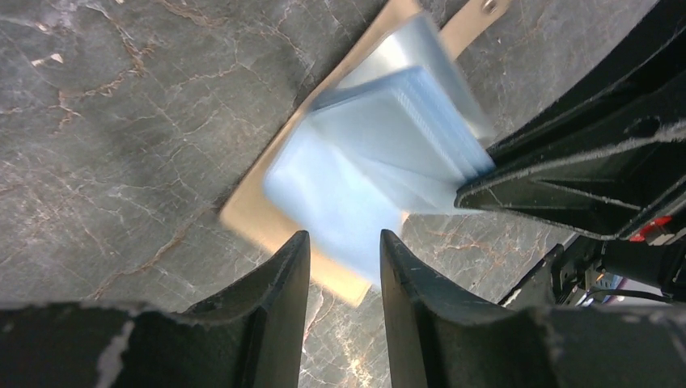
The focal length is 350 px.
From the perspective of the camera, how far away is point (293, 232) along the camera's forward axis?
0.191 meters

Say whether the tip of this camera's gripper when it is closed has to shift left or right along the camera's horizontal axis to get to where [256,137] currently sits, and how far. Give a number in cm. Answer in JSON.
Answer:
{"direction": "left", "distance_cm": 4.3}

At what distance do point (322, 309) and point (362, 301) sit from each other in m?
0.030

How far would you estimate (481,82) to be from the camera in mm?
250

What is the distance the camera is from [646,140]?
0.425 ft

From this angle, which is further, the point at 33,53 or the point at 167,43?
the point at 167,43

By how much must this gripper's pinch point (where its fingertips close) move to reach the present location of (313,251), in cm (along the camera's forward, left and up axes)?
(5.0, 1.8, -1.4)

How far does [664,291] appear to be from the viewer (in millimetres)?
338

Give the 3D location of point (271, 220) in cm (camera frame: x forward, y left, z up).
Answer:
(18.3, 4.0, -1.3)

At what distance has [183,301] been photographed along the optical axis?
0.547 feet

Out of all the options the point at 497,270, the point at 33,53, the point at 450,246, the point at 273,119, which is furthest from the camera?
the point at 497,270

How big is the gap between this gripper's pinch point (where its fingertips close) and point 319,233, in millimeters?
45

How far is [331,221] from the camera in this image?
0.633 ft

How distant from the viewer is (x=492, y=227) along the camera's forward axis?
0.953 feet

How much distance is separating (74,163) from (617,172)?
0.230 meters

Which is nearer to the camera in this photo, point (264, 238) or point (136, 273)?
point (136, 273)

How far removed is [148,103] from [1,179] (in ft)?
0.183

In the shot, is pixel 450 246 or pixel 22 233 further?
pixel 450 246

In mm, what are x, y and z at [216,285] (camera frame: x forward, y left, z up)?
(174, 66, -45)

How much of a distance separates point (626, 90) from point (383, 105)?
0.101 metres

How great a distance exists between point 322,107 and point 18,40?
0.377 feet

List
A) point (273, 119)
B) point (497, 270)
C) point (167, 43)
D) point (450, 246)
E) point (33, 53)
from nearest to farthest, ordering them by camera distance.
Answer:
point (33, 53), point (167, 43), point (273, 119), point (450, 246), point (497, 270)

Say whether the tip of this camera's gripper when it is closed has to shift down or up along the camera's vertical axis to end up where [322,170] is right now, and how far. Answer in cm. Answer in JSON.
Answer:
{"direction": "up", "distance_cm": 3.2}

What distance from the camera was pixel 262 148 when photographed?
173 millimetres

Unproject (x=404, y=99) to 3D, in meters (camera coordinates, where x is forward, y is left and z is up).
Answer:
(0.144, -0.023, 0.040)

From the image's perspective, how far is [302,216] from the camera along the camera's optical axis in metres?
0.187

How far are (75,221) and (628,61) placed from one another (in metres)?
0.234
